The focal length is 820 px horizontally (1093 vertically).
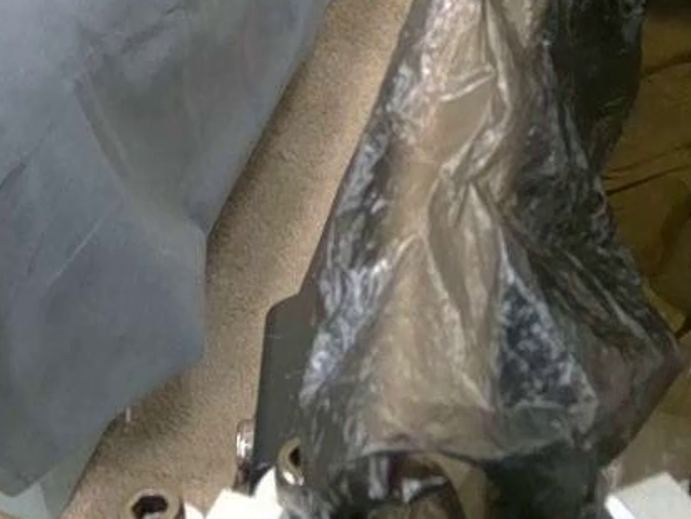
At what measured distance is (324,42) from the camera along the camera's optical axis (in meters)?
0.943

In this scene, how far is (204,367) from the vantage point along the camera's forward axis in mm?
658

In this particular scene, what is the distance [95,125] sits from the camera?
43.3 cm

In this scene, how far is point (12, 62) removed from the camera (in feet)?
1.316

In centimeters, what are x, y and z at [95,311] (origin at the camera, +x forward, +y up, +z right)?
(44.4, -2.1, -13.6)

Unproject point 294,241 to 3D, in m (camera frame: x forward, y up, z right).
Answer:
(0.740, 0.012, -0.047)

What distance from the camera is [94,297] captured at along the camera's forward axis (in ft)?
1.446

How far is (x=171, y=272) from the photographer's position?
1.560ft

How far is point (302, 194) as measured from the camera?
77.7cm

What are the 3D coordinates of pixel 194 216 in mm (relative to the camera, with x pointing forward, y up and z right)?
(540, 21, -100)

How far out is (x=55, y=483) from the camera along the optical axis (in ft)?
1.827

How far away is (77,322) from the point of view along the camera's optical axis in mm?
438
